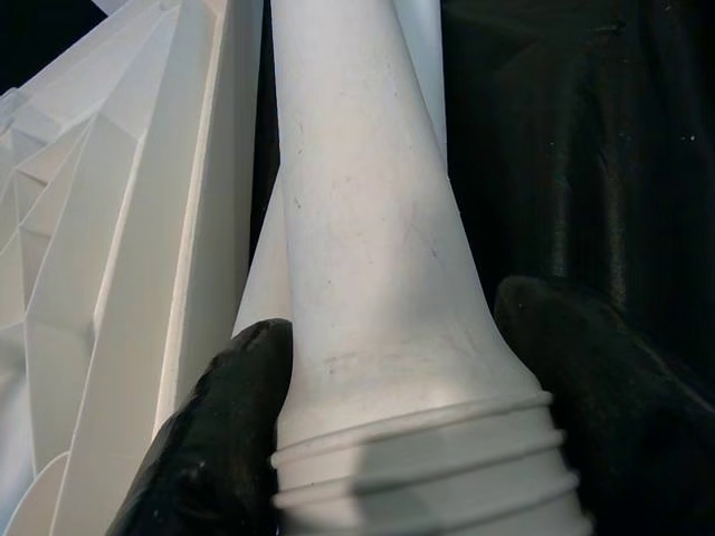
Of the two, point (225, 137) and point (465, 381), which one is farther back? Of point (225, 137) and point (465, 381), the camera is farther from point (225, 137).
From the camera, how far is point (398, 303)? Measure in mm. From where the picture was taken, point (398, 303) is about 77 millimetres away.
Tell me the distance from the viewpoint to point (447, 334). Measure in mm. Relative to the camera, point (447, 334) sits at a depth of 73 millimetres.
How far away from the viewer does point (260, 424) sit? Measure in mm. Point (260, 424) is at a depth of 71 millimetres.
